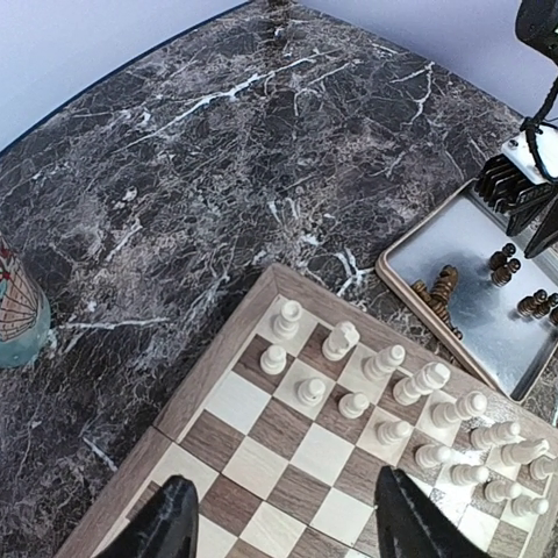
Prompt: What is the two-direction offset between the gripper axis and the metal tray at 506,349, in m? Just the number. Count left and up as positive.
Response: -0.190, -0.087

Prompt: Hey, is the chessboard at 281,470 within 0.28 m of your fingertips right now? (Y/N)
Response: Y

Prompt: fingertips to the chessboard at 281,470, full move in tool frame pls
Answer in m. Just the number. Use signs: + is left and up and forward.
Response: 0.001, -0.107, 0.094

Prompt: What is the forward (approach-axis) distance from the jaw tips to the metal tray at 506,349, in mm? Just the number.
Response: 187

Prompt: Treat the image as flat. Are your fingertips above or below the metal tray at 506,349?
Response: below

